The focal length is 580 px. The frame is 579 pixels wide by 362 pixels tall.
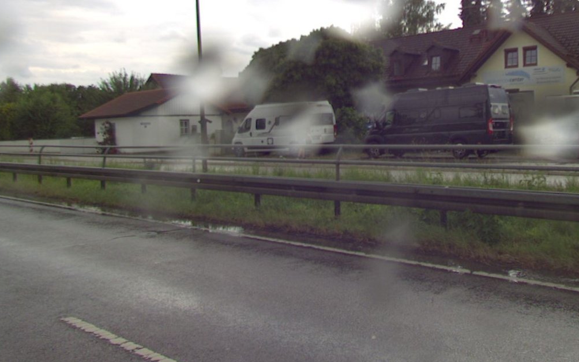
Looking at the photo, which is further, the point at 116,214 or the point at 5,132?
the point at 5,132

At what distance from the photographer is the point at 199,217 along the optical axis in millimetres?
10627

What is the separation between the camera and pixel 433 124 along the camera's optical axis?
22094mm

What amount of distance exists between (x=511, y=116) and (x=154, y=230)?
1531 centimetres

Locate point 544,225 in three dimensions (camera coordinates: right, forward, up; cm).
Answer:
(353, 773, -60)

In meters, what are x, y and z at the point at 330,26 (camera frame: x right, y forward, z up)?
(2.39, 32.15, 8.58)

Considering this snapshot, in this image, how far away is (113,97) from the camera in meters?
50.8

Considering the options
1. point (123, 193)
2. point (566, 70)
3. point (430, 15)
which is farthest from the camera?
point (430, 15)

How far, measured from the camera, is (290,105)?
27378 millimetres

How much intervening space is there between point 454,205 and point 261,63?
26.9 m

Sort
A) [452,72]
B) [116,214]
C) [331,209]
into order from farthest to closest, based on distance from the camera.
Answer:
[452,72] > [116,214] > [331,209]

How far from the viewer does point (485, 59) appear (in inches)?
1316

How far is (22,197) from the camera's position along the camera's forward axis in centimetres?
1681

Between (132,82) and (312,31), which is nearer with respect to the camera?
(312,31)

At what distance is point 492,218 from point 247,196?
643 centimetres

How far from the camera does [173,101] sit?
43111 mm

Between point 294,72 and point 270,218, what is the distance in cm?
2164

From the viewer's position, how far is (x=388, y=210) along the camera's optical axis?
8818mm

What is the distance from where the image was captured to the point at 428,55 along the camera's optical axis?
36.7m

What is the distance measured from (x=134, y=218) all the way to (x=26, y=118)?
4044cm

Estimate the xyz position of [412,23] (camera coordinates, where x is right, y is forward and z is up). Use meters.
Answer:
(14.69, 66.25, 18.23)

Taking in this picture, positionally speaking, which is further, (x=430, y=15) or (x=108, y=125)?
(x=430, y=15)

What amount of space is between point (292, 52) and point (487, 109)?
14178mm
